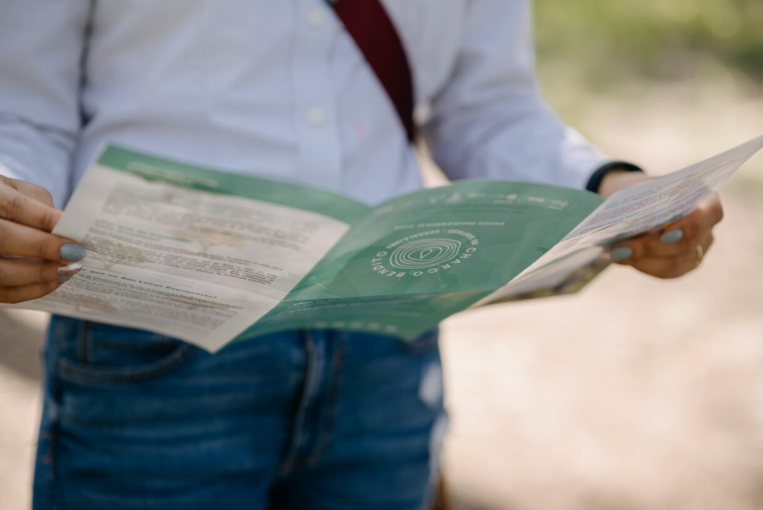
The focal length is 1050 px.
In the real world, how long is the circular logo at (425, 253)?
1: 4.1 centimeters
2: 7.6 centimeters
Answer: 2
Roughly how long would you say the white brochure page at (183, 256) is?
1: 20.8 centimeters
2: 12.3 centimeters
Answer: 1
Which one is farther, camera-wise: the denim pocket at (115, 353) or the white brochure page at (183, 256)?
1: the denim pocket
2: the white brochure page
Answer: 1
